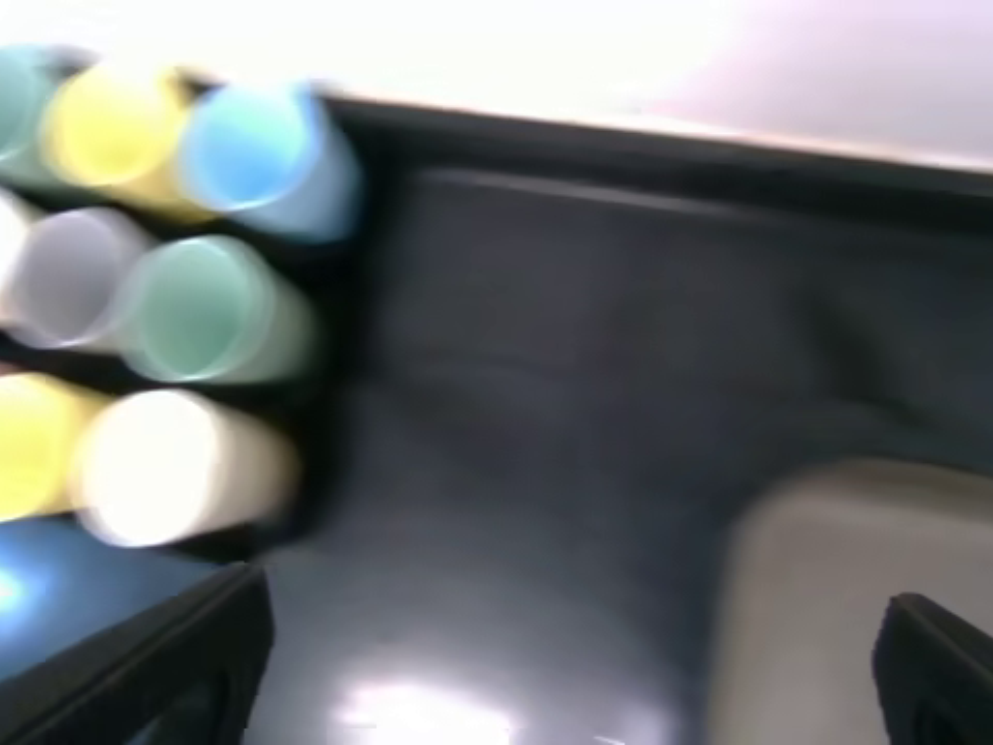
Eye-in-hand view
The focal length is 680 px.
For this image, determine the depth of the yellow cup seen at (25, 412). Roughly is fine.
Around 35 cm.

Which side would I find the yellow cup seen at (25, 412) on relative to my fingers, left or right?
Left.

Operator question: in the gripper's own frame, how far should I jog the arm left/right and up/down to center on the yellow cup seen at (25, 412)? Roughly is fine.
29 cm to the left, 10 cm down.

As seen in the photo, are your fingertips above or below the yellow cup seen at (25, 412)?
Below.

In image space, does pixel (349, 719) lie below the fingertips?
Yes.

